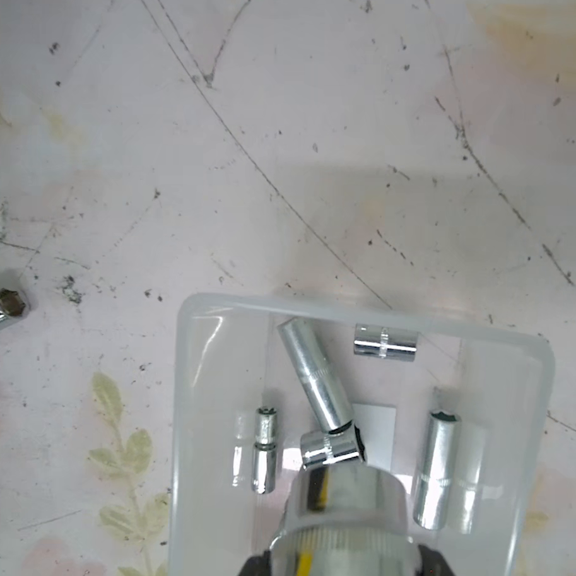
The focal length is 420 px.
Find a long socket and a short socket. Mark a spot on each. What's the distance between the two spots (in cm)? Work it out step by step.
Long socket: pixel (314, 384), depth ≈ 19.1 cm
Short socket: pixel (383, 343), depth ≈ 18.6 cm
Gap across the image ≈ 3.5 cm
Depth gap = 19.1 - 18.6 = 0.5 cm
Distance = √(gap across the image² + depth gap²) = √(3.5² + 0.5²) = 3.5 cm
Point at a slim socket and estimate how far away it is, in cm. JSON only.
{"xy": [264, 450], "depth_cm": 19.9}
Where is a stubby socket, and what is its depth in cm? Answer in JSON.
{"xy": [330, 447], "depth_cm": 20.0}
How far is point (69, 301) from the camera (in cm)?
20.8
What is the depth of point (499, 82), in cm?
17.2
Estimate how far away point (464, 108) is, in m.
0.175
